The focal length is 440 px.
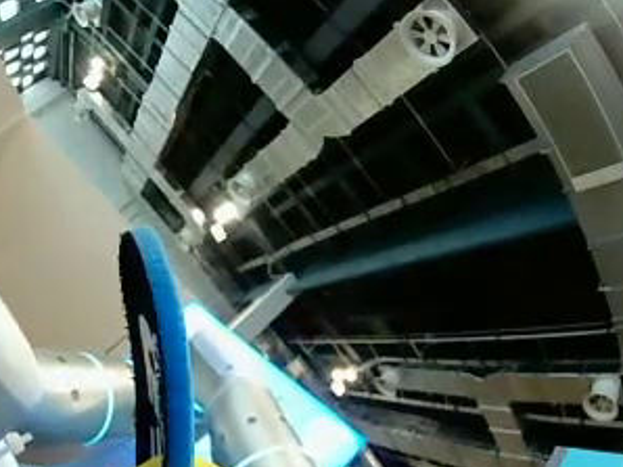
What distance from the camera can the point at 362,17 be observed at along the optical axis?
5.564m

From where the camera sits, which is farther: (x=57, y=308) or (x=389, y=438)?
(x=389, y=438)

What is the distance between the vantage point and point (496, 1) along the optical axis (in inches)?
177.79

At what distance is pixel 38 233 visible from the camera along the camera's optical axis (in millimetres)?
2007

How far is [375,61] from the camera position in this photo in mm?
5450

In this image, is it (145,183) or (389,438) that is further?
(145,183)

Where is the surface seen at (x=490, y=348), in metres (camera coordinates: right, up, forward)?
(3.260, -1.853, 7.210)

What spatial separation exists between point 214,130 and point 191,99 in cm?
79.1

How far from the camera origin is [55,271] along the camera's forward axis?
6.480ft

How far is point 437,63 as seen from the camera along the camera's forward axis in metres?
4.942

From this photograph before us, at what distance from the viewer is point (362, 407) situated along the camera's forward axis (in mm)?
10302

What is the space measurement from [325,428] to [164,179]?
9.369 meters

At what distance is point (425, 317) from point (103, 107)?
8.623 metres

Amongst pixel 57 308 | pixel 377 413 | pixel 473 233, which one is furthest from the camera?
pixel 377 413

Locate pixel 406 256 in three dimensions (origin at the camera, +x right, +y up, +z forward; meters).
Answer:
(1.541, -0.332, 7.009)

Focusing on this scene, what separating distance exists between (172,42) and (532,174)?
6340 millimetres

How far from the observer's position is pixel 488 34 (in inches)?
191.53

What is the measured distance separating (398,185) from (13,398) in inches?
277.60

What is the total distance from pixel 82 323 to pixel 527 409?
7.853 m

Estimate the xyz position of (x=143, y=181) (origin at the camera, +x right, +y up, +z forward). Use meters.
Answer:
(-4.105, 1.364, 10.379)

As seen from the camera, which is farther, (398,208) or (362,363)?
(362,363)

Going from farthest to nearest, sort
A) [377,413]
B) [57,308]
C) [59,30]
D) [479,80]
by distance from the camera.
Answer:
1. [377,413]
2. [59,30]
3. [479,80]
4. [57,308]

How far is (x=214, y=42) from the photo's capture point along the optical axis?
713.4 centimetres
